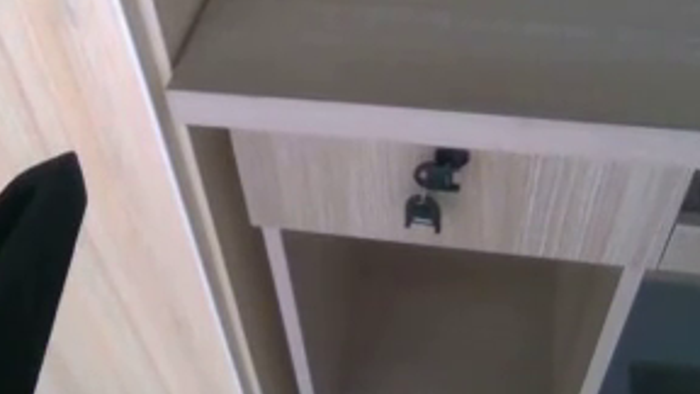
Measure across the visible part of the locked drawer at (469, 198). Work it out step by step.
True span ≈ 28.6 cm
Opposite edges: (242, 176), (673, 218)
Span in the image = √((673 - 242)² + (218 - 176)²) = 433 px
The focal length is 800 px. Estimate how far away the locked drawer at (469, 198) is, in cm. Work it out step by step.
Distance from the camera = focal length · true span / span in the image = 800 · 28.6 / 433 = 52.8 cm
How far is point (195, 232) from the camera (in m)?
0.59
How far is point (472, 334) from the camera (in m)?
0.99
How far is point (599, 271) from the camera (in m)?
0.70
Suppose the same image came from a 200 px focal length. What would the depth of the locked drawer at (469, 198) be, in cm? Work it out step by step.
Distance from the camera = focal length · true span / span in the image = 200 · 28.6 / 433 = 13.2 cm
